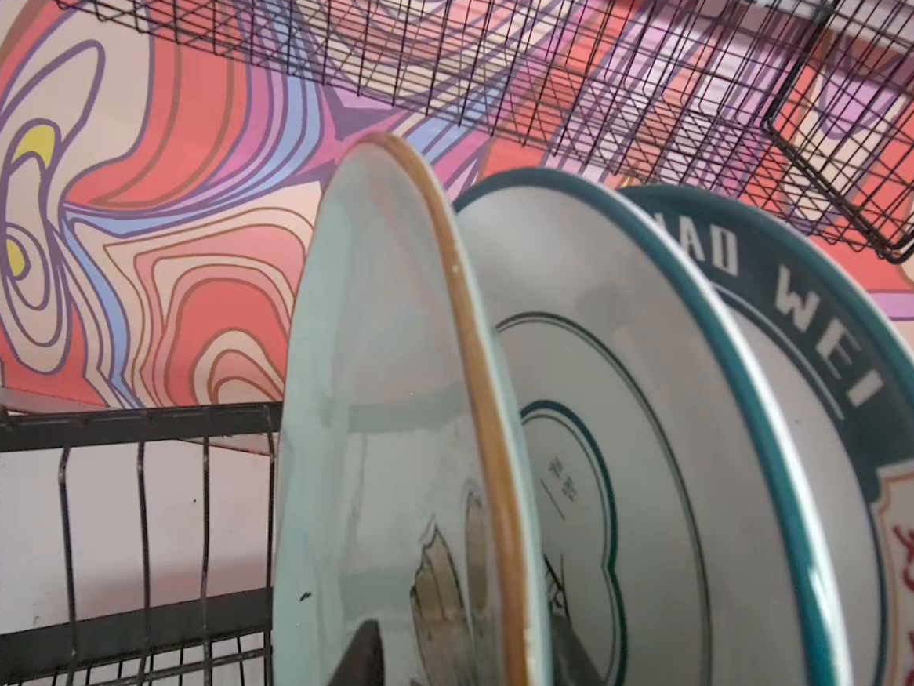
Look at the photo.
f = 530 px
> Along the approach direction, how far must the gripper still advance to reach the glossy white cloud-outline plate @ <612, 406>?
43 millimetres
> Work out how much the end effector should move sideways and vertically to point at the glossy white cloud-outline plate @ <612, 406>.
right by 39 millimetres, then up by 20 millimetres
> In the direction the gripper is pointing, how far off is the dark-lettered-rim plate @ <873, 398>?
25 millimetres
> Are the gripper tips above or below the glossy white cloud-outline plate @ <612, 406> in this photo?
below
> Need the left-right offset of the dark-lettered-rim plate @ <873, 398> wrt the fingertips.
right by 83 millimetres
